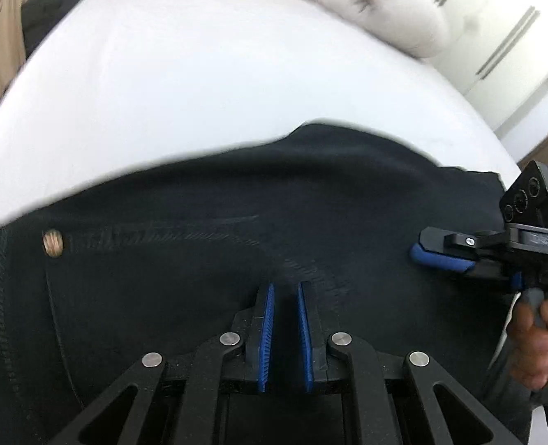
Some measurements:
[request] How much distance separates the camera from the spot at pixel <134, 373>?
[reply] 60 millimetres
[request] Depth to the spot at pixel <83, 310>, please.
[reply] 96 millimetres
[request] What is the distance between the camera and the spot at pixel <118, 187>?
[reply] 136 millimetres
